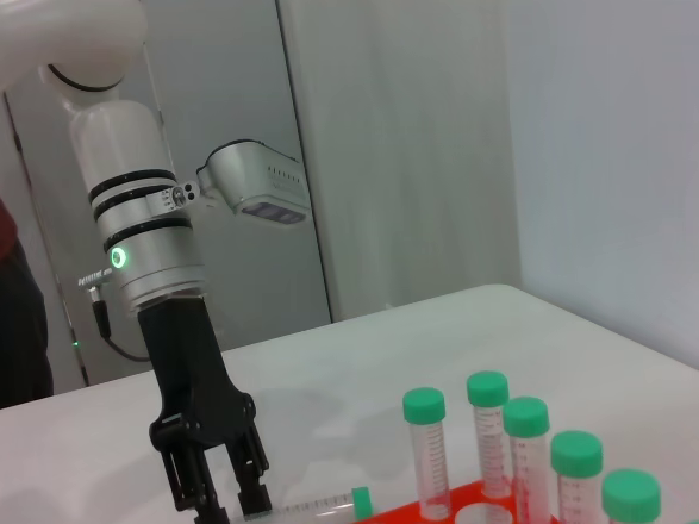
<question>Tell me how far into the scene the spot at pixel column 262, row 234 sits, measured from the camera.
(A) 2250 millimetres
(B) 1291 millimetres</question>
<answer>A</answer>
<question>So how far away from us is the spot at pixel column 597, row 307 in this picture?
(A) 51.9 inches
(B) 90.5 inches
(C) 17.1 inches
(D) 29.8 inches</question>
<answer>D</answer>
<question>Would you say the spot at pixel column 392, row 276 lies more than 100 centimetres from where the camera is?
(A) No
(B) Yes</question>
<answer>B</answer>
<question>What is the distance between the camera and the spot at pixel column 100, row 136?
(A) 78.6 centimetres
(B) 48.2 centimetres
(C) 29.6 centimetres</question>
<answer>B</answer>
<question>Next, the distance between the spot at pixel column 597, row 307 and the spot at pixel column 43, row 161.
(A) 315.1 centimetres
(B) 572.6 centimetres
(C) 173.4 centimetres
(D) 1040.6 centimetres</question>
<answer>C</answer>
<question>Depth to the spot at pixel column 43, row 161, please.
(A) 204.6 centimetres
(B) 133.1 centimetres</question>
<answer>A</answer>
